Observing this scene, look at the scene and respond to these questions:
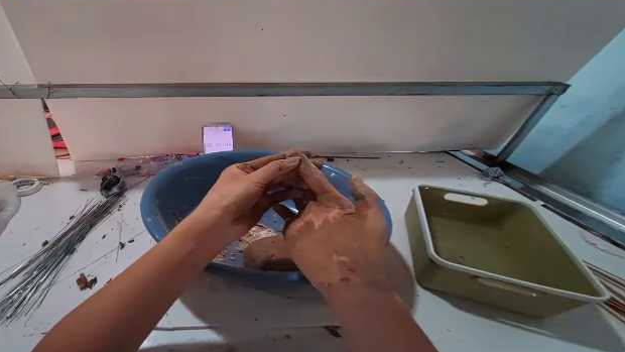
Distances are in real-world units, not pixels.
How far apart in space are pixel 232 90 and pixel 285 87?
0.409 ft

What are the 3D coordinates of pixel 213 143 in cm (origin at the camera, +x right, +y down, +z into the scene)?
(-25.3, -11.2, 78.5)

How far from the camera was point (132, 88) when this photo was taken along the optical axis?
1.891ft

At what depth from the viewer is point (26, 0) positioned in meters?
0.441

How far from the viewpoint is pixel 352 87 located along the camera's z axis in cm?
79.2

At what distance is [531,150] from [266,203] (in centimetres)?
129.1

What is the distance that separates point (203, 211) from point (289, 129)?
2.149ft

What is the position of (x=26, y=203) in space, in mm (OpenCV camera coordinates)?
(-630, 92, 545)

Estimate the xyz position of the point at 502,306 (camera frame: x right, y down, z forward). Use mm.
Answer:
(254, 252, 603)

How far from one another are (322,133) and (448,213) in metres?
0.401

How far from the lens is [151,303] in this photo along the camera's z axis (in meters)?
0.296

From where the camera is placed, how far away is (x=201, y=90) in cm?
62.7

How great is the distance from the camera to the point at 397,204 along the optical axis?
83.1cm

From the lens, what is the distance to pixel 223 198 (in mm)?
318

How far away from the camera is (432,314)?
1.815ft

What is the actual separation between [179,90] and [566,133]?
3.948 feet

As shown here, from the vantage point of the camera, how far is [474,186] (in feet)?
3.273

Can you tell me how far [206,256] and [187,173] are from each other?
1.034 ft
